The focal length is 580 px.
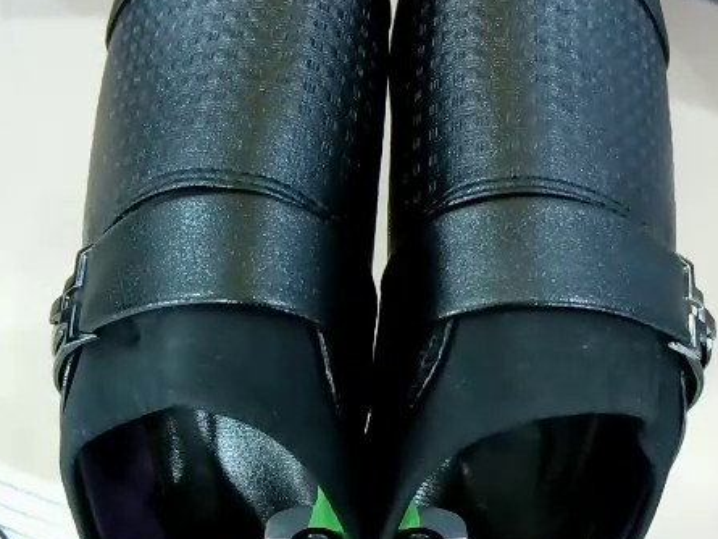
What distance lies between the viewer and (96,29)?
1.072 feet

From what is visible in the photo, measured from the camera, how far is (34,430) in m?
0.358

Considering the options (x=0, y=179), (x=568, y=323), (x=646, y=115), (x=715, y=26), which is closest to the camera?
(x=568, y=323)

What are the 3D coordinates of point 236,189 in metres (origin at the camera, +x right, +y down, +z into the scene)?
(-0.022, -0.014, 0.102)

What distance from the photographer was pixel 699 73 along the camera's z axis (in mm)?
313

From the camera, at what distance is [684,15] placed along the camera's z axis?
1.014ft

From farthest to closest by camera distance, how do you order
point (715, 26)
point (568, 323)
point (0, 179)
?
point (0, 179), point (715, 26), point (568, 323)

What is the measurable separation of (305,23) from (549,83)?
5.0cm

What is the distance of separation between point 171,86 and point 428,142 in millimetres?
53

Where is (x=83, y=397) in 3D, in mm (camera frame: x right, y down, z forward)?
(-52, 24, 101)

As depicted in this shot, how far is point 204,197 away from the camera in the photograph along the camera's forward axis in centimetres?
10.2

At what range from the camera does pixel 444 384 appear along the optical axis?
9.6 cm

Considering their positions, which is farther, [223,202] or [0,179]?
[0,179]

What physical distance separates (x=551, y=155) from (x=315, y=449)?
0.068 meters

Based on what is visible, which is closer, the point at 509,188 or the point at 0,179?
the point at 509,188

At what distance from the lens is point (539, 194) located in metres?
0.102

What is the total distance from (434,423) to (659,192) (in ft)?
0.223

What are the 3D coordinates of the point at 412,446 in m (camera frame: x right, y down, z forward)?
(0.009, 0.030, 0.096)

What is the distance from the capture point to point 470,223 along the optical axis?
0.105 m

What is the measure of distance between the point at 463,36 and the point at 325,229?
5.1cm

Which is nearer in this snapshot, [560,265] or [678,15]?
[560,265]

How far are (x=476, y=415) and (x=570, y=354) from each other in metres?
0.018

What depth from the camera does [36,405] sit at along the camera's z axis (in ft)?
1.166
